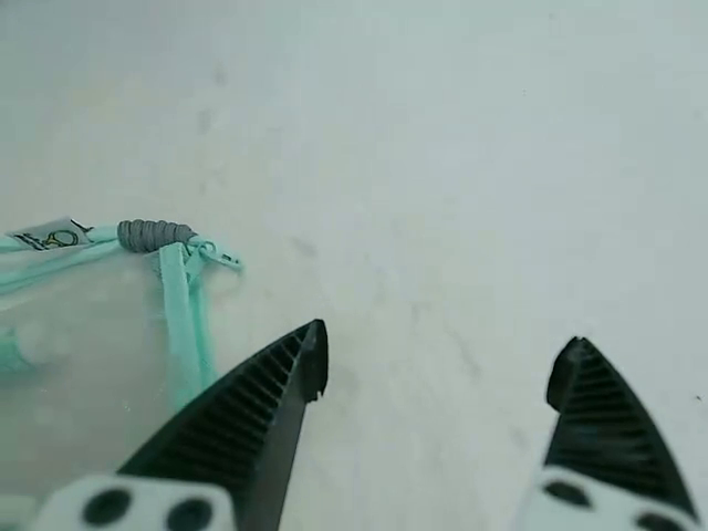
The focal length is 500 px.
> Estimate the distance from the camera to the spot at column 19, row 472. Answer in metres. Roughly is fine.
0.22
> For this image, determine the depth of the grey strap knot at column 156, row 232. Answer in metres. Roughly is fine.
0.25
> I need the depth offset of the spot at column 133, row 166 relative to the spot at column 115, row 350, please. Answer in metres. Roughly is fine.
0.04
> Length of the straight line joining the spot at column 19, row 472 and the grey strap knot at column 156, row 232? Answer in metres. Roughly is fine.
0.12
> how far away is the spot at column 510, row 168 from the spot at column 283, row 95
Answer in metres. Roughly is fine.
0.13
